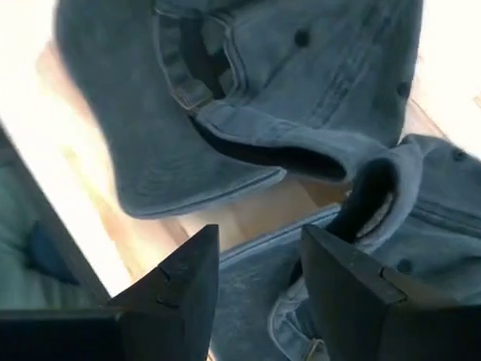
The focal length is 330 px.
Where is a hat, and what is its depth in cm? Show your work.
Pixel: (239, 90)
Opposite edges: (92, 108), (404, 108)
Apparent size = 404 - 92 = 312 px
Real size ≈ 20.2 cm
Distance from the camera = focal length × real size / apparent size = 330 × 20.2 / 312 = 21.4 cm
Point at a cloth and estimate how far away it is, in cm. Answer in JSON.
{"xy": [458, 234], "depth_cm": 17.3}
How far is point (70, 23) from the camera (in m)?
0.21
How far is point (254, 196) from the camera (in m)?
0.22
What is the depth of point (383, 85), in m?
0.18
